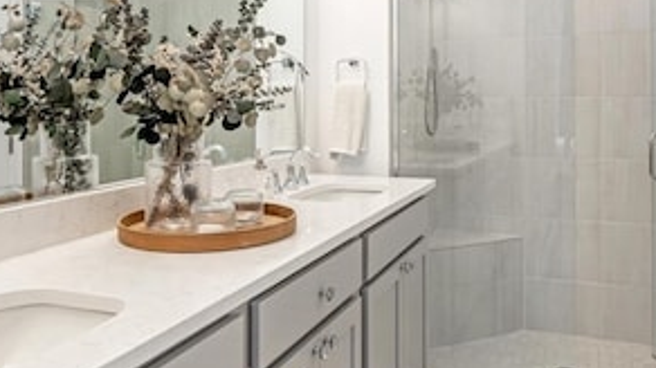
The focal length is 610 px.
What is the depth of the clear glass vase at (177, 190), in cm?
145.9
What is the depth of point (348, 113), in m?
2.59
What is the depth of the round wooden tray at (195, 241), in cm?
133.1
